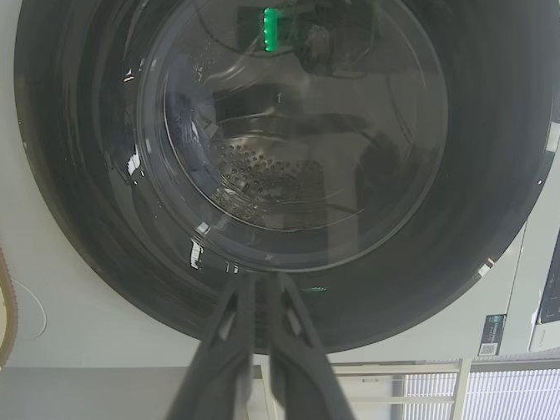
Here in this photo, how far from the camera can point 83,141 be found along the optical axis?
38.0 cm

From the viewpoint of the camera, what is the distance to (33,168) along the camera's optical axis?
38.2cm

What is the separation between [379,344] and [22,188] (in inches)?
17.58

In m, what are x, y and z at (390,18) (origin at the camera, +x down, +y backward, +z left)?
(-0.162, -0.357, -0.095)

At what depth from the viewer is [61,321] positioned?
504 millimetres

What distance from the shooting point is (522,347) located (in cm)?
48.6

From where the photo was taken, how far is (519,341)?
1.586ft

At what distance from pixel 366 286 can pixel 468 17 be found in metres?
0.26

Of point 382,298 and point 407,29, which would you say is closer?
point 407,29

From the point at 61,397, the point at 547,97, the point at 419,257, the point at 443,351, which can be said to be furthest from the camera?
the point at 61,397

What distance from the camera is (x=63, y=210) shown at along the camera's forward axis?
0.40 metres

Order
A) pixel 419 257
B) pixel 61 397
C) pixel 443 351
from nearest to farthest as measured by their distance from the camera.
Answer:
pixel 419 257 → pixel 443 351 → pixel 61 397

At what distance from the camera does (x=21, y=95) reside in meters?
0.36

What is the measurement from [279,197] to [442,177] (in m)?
0.16

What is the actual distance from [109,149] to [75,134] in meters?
0.03

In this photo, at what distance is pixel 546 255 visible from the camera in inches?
17.15

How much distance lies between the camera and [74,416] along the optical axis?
29.27 inches

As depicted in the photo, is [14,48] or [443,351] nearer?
[14,48]

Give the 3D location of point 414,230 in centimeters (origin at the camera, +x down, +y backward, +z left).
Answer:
(2.2, -40.9, -13.6)

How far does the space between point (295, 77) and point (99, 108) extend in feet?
0.59

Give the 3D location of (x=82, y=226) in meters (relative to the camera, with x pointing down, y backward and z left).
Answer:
(0.017, -0.404, 0.198)

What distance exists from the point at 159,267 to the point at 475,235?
318mm

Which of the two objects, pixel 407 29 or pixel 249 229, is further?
pixel 249 229
